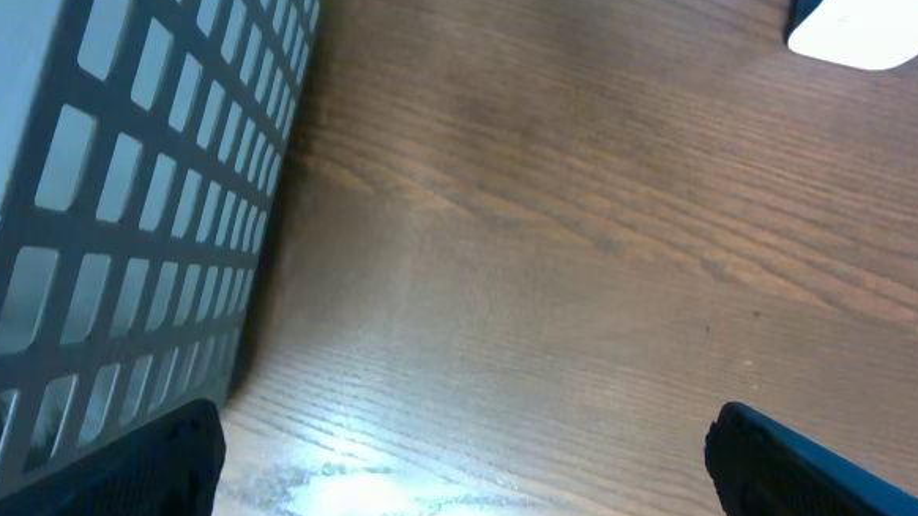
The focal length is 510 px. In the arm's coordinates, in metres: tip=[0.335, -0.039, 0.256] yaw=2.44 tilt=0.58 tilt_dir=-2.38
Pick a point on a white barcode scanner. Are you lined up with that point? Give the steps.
White barcode scanner: pixel (874, 11)
Going straight down, the gripper lands at: (435, 342)
Gap right in the image: about 0.294 m
Gap up in the image: about 0.225 m
Image right, in the arm's axes = (cos(yaw), sin(yaw)) = (cos(2.44), sin(2.44)) = (-0.764, 0.645)
Image up, in the arm's axes = (-sin(yaw), cos(yaw)) = (-0.645, -0.764)
Move = gap right * image right + gap up * image up = 0.294 * (-0.764, 0.645) + 0.225 * (-0.645, -0.764) = (-0.370, 0.018) m
New position = tip + move = (0.335, -0.039) + (-0.370, 0.018) = (-0.035, -0.021) m
Length of the move = sqrt((-0.370)^2 + 0.018^2) = 0.370 m
Lined up (within 0.02 m)? 0.370 >= 0.02, so no
